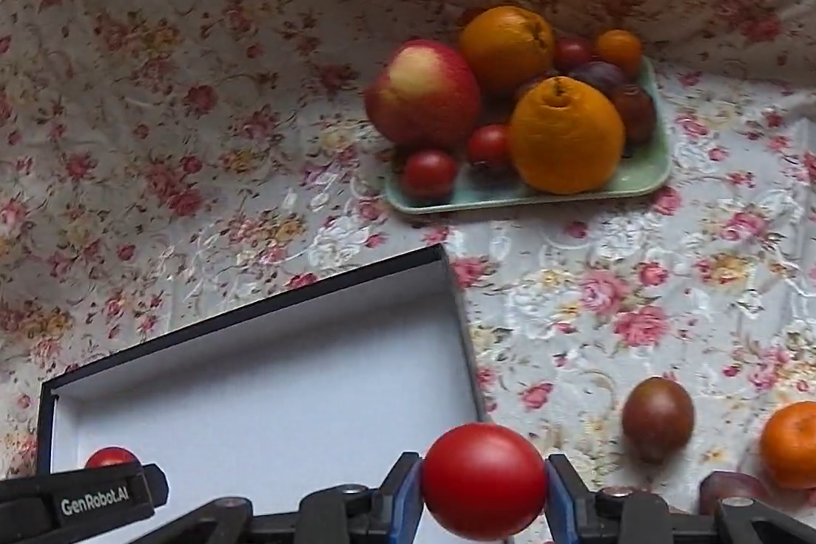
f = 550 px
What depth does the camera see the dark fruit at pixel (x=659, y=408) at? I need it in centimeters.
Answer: 24 cm.
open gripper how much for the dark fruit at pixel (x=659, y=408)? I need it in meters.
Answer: 0.03 m.
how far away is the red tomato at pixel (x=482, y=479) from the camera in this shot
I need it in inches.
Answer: 5 in.
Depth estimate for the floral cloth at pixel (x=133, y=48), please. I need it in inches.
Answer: 13 in.
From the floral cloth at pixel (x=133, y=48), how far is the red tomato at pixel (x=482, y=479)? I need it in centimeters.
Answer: 42 cm.
